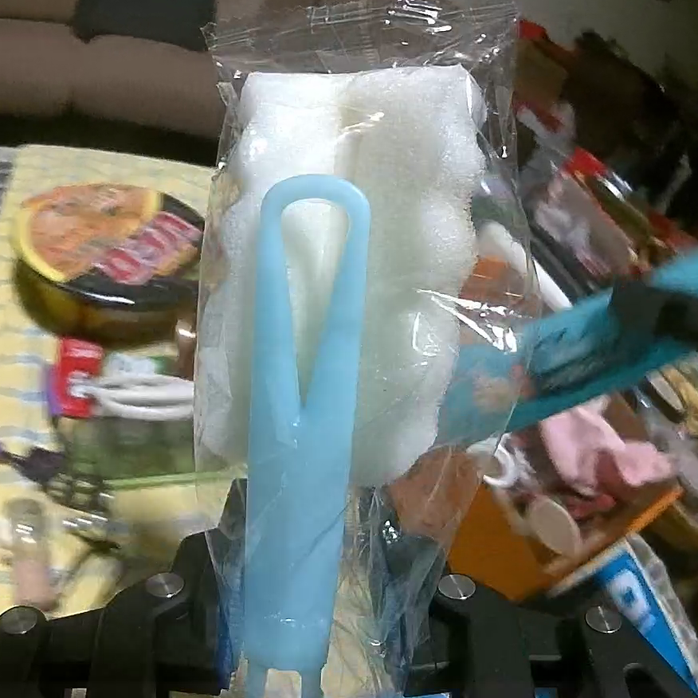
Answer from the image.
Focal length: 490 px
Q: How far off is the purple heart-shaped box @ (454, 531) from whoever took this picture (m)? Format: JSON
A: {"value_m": null}
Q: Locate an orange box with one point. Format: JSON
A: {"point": [503, 544]}
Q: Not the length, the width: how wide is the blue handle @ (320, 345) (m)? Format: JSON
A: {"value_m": 0.016}
